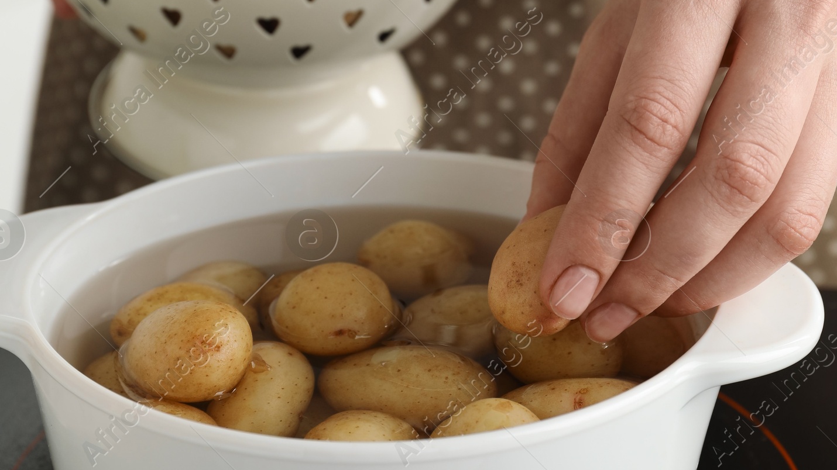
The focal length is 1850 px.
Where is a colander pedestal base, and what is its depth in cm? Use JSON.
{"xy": [249, 114], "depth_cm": 64.1}
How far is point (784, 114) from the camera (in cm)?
48.1
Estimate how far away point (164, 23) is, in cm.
59.2
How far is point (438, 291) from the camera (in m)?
0.535
